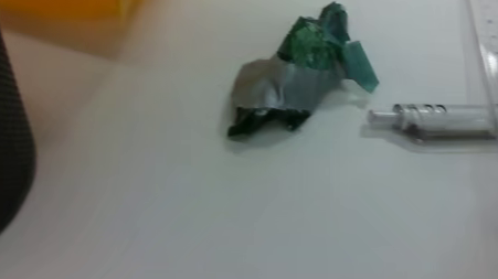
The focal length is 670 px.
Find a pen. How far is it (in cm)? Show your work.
Position in the image: (446, 120)
Edge pixels: (446, 105), (446, 141)
Apparent size = 141 - 105 = 36 px
Physical size ≈ 1.5 cm
Depth = focal length × physical size / apparent size = 670 × 1.5 / 36 = 27.9 cm
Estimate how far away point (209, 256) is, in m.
0.25
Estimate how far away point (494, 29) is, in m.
0.32
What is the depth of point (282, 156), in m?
0.27
